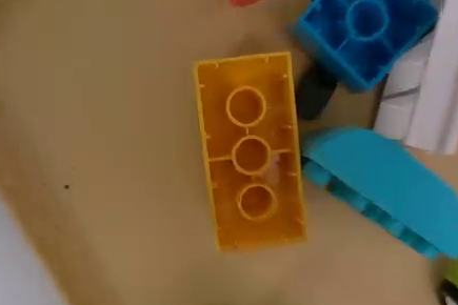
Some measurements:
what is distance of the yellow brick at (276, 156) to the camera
around 14.8 cm
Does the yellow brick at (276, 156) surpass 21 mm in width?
yes
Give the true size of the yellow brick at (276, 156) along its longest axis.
around 6.7 cm
